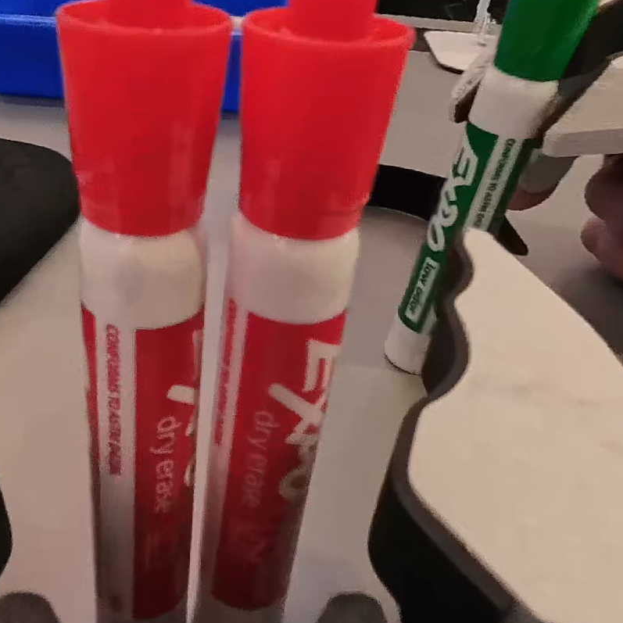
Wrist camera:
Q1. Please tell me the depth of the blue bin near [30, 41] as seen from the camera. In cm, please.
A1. 33.5 cm

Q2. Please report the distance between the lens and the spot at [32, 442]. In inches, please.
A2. 6.2 in

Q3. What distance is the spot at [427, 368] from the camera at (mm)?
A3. 108 mm

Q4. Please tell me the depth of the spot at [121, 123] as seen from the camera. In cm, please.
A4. 6.1 cm

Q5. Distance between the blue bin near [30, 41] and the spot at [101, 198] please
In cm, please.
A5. 33.9 cm

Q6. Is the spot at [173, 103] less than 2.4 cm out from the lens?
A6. no

